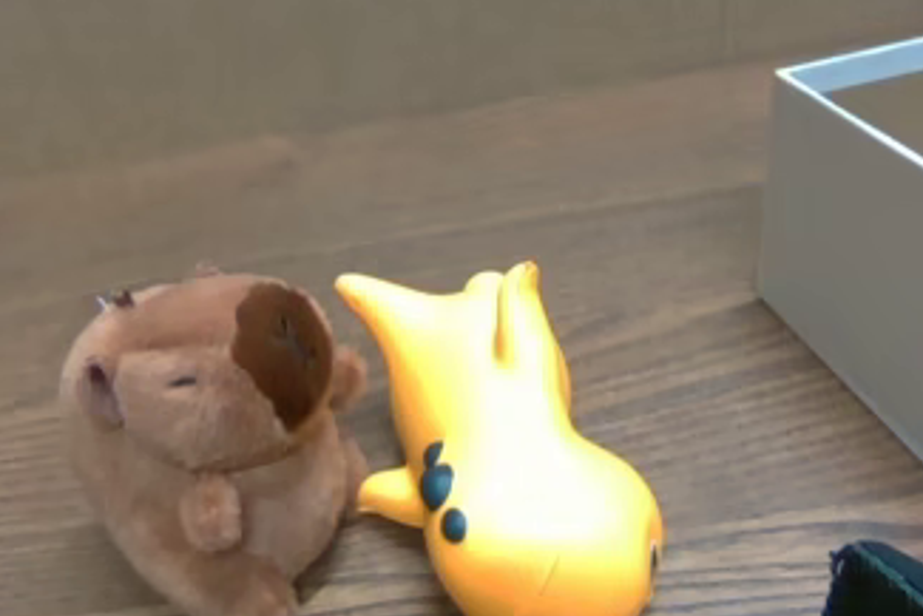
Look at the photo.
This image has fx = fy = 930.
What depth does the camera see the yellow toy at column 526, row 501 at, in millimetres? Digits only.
238
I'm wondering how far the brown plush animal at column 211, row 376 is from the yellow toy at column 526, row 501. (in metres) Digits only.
0.089
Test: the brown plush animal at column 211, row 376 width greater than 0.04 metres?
Yes.
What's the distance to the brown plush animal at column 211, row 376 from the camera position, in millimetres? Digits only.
246
